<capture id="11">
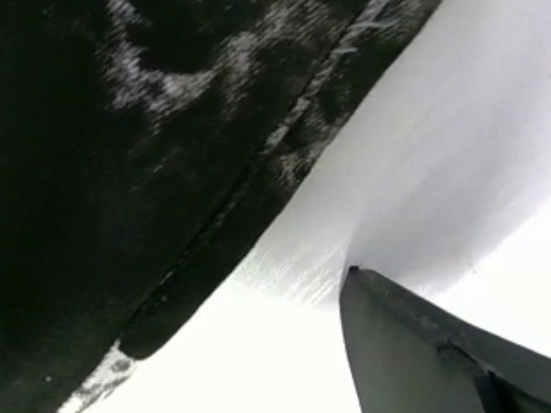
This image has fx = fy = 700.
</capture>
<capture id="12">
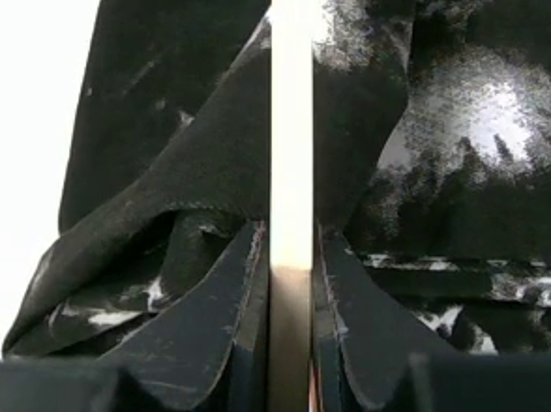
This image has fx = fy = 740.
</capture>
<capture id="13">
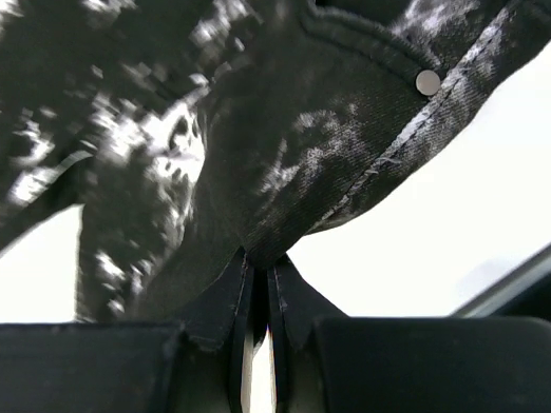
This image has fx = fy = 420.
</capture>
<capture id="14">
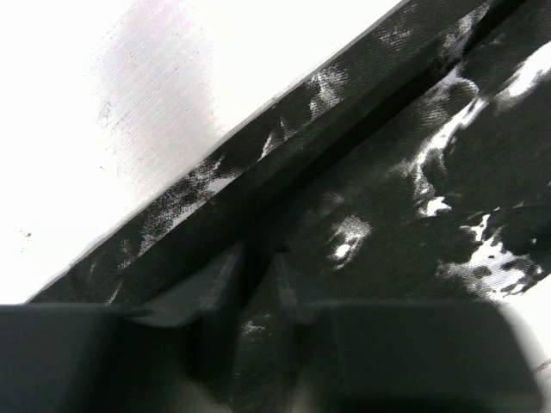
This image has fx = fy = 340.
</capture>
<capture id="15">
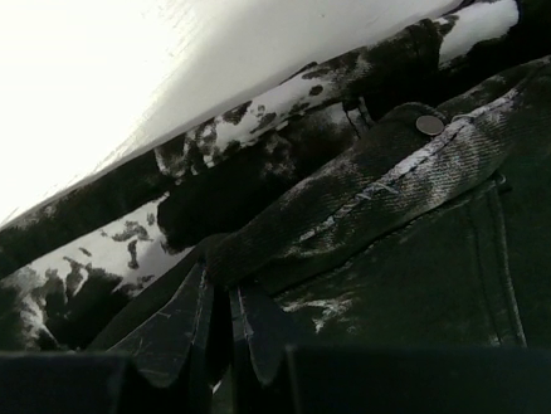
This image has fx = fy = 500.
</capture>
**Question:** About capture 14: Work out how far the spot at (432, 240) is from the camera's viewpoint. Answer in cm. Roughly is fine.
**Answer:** 18 centimeters

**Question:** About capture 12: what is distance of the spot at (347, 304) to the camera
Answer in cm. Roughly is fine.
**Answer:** 10 centimeters

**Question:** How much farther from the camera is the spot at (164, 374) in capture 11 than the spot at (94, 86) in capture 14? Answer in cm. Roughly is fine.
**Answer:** 5 centimeters

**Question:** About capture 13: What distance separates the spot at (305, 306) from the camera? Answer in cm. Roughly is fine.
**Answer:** 9 centimeters

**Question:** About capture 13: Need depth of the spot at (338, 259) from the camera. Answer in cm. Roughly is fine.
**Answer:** 32 centimeters

